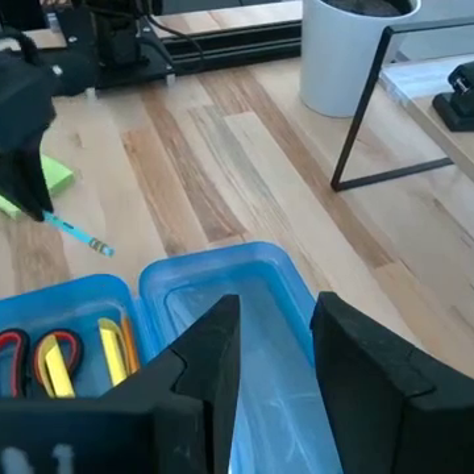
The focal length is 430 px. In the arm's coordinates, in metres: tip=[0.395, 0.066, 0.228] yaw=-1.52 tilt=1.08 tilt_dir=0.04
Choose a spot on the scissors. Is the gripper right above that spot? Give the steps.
Scissors: at (30, 383)
Going straight down, the gripper lands: below the picture
Offset right in the picture ≈ -0.157 m
Offset up in the picture ≈ 0.070 m
Picture right, in the arm's axes = (cos(yaw), sin(yaw)) = (cos(-1.52), sin(-1.52)) = (0.051, -0.999)
Picture up, in the arm's axes = (-sin(yaw), cos(yaw)) = (0.999, 0.051)
Move = offset right * picture right + offset up * picture up = -0.157 * (0.051, -0.999) + 0.070 * (0.999, 0.051) = (0.062, 0.160) m
Target = tip + move = (0.395, 0.066) + (0.062, 0.160) = (0.457, 0.226) m
Length of the move = sqrt(0.062^2 + 0.160^2) = 0.172 m
Lined up (within 0.02 m)? 0.172 >= 0.02, so no
